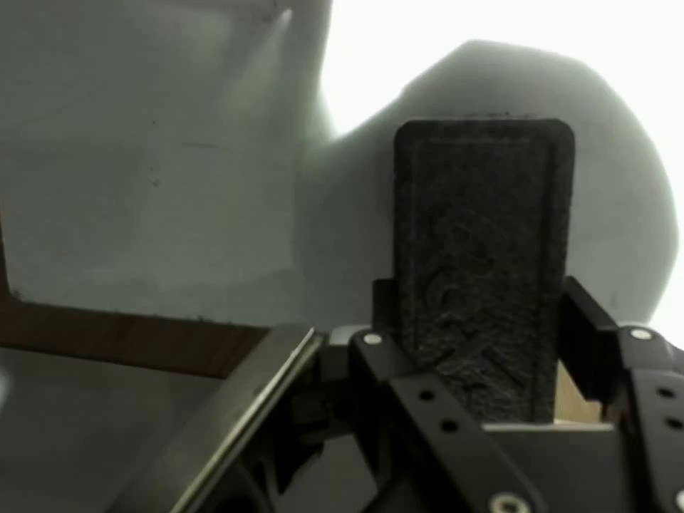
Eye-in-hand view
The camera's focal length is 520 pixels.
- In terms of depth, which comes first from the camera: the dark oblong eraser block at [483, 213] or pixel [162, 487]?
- Pixel [162, 487]
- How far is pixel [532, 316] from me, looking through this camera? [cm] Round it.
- About 15 cm
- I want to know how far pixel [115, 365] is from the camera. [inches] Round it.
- About 17 in
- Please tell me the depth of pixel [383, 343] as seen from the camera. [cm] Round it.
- About 12 cm
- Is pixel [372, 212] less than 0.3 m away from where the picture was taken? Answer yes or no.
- Yes
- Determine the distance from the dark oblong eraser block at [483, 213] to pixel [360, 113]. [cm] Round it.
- About 6 cm
